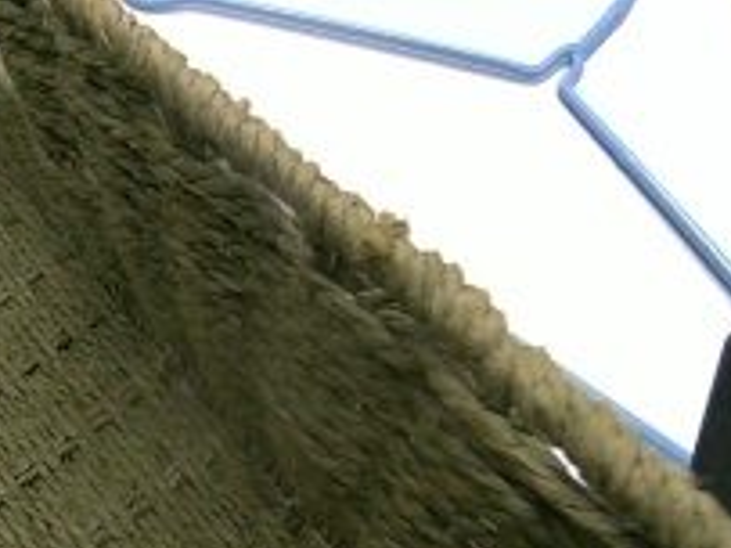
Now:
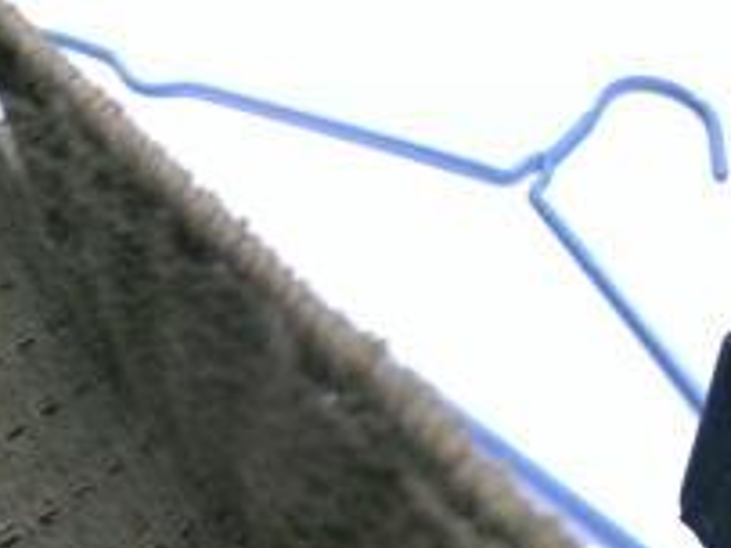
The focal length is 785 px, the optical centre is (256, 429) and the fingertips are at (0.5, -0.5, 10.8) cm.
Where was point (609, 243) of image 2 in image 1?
[646, 134]
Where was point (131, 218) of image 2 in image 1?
[127, 119]
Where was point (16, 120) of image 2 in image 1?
out of view
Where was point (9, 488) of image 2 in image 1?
[28, 427]
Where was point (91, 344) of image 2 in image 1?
[103, 274]
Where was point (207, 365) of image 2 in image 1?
[218, 277]
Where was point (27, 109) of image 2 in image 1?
[8, 11]
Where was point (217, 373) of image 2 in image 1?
[229, 284]
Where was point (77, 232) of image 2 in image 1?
[76, 149]
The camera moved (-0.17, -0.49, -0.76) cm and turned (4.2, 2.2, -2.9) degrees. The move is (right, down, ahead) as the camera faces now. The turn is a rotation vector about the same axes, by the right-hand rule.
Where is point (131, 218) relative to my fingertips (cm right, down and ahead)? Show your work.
Match in image 1: (127, 119)
Lens distortion: small
Without the rotation = (127, 119) rotated by (-4.2, -2.2, 2.9) degrees = (114, 175)
Parallax in y = 175 − 218 = -43 px
Pixels from centre = 175 − 429 = -254 px
Depth = (focal length × move down − pixels from centre × move ahead) ÷ parallax = (785 × (-0.49) − (-254) × (-0.76)) ÷ (-43) = (-384.65 − 193.04) ÷ (-43) = -577.69 ÷ (-43) = 13.4 cm
Right of the camera = (x − centre x) × depth ÷ focal length = (131 − 256) × 13.4 ÷ 785 = -2.1 cm
Down from the camera = (y − centre y) × depth ÷ focal length = (218 − 429) × 13.4 ÷ 785 = -3.6 cm
Offset = (right, down, depth) − fingertips = (-2.1, -3.6, 13.4) − (0.5, -0.5, 10.8) = (-2.6, -3.1, 2.6) cm
Would closing now pinch that exact spot? no
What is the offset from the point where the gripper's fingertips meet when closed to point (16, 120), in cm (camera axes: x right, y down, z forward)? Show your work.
Match in image 1: out of view, so can't triangulate
Depth by eye ≈ 15.3 cm
Right of the camera = (x − centre x) × depth ÷ focal length = (16 − 256) × 15.3 ÷ 785 = -4.7 cm
Down from the camera = (y − centre y) × depth ÷ focal length = (120 − 429) × 15.3 ÷ 785 = -6.0 cm
Offset = (right, down, depth) − fingertips = (-4.7, -6.0, 15.3) − (0.5, -0.5, 10.8) = (-5.2, -5.5, 4.5) cm
Would closing now pinch that exact spot? no
